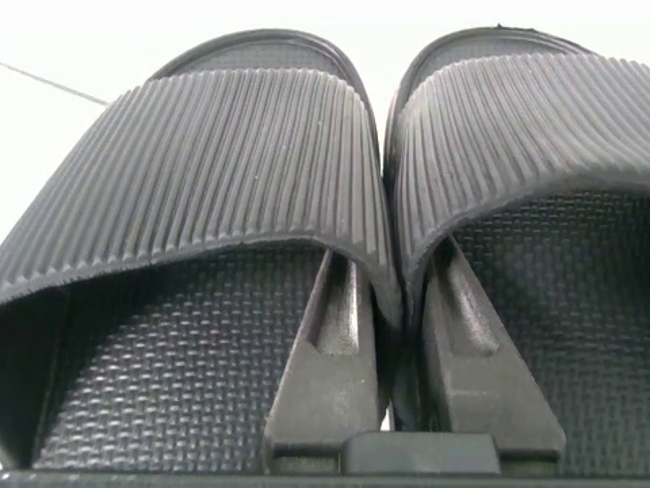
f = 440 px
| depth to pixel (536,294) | 6.2 in. |
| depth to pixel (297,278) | 6.5 in. |
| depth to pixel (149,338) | 6.5 in. |
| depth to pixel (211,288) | 6.7 in. |
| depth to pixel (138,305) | 6.8 in. |
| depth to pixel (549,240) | 6.4 in. |
